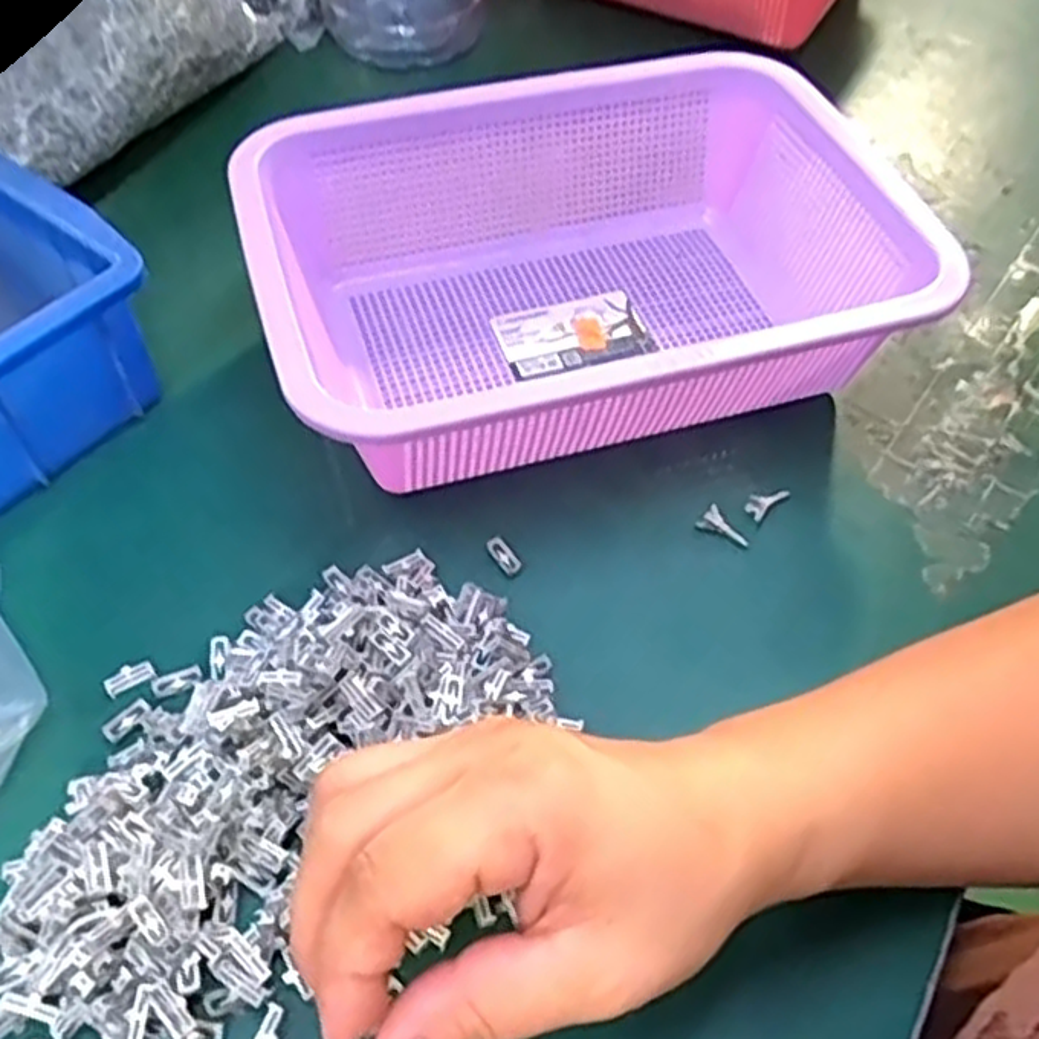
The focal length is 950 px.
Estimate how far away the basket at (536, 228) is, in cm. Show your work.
Opposite edges: (277, 381), (943, 223)
True span ≈ 29.6 cm
Span in the image = sqrt((943 - 277)^2 + (381 - 223)^2) = 684 px
Distance from the camera = focal length * true span / span in the image = 950 * 29.6 / 684 = 41.1 cm
